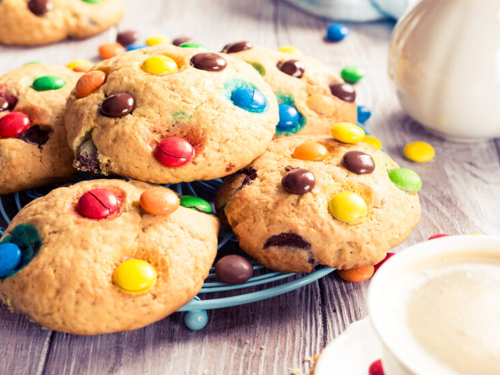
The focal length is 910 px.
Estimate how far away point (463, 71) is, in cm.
39.4
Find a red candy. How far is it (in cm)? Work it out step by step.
Position in the image: (98, 203)
Edges: (77, 207), (119, 201)
Span in the image = √((119 - 77)² + (207 - 201)²) = 42 px
True span ≈ 1.4 cm
Depth = focal length · true span / span in the image = 910 · 1.4 / 42 = 30.3 cm
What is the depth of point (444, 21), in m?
0.39
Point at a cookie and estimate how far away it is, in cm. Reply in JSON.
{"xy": [104, 256], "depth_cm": 29.9}
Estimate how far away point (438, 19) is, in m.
0.39
